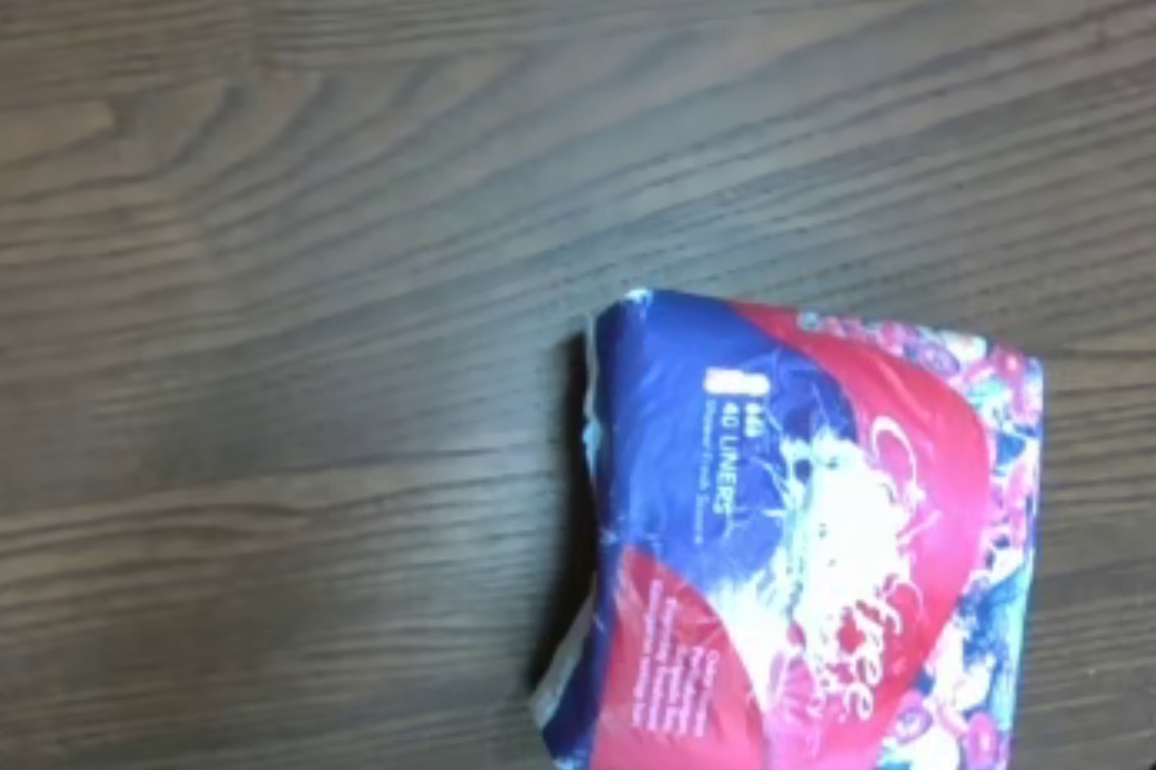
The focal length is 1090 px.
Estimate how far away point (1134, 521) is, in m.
0.35
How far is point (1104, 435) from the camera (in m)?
0.35
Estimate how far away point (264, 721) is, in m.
0.33
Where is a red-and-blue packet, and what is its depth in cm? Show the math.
Location: (791, 651)
Opposite edges: (601, 532), (1026, 590)
Apparent span = sqrt((1026 - 601)**2 + (590 - 532)**2) = 429 px
True span ~ 11.8 cm
Distance from the camera = focal length * true span / apparent span = 1090 * 11.8 / 429 = 30.0 cm
